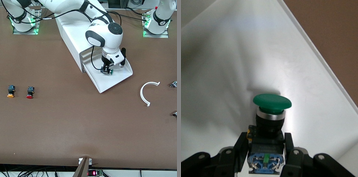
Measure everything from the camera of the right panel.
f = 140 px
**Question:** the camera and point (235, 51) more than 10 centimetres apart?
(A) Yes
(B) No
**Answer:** A

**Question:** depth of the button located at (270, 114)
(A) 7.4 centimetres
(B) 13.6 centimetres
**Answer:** B

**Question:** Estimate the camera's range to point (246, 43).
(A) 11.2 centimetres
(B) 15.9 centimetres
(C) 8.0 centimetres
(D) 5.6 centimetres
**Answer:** B

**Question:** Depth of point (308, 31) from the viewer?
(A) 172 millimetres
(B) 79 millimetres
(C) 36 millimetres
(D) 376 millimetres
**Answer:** A

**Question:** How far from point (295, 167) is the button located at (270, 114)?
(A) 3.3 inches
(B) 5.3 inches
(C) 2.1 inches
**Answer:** C

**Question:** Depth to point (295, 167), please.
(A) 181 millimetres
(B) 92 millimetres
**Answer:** B

